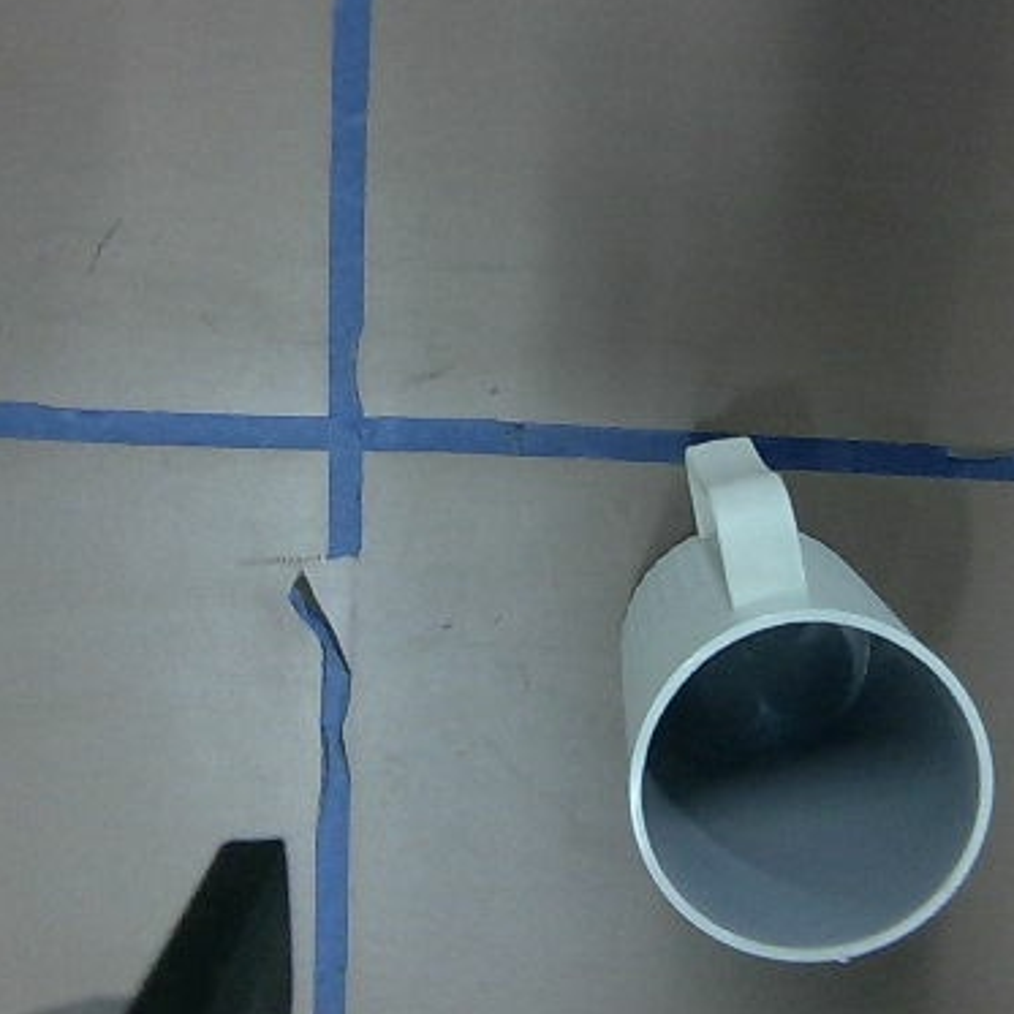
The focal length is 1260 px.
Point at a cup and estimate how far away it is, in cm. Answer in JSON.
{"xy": [811, 767], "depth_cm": 36.6}
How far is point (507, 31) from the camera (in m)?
0.352
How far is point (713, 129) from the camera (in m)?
0.356
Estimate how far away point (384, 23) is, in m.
0.351
